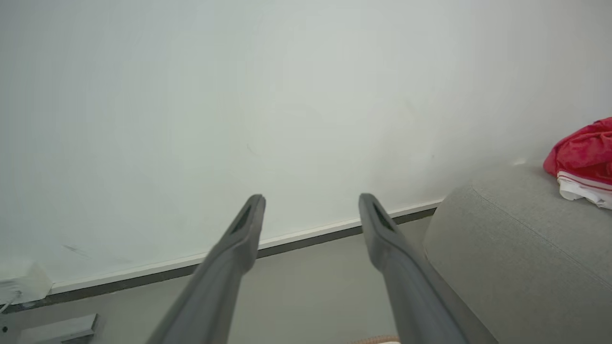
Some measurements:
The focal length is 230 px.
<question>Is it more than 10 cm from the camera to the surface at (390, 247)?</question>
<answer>No.</answer>
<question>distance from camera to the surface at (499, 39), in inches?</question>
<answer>23.6 in.</answer>
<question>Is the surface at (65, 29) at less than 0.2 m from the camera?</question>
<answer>No.</answer>
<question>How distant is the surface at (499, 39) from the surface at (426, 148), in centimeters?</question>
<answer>33.8 cm.</answer>
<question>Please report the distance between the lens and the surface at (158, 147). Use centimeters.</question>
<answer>50.0 cm.</answer>
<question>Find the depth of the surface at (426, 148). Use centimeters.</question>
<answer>72.7 cm.</answer>
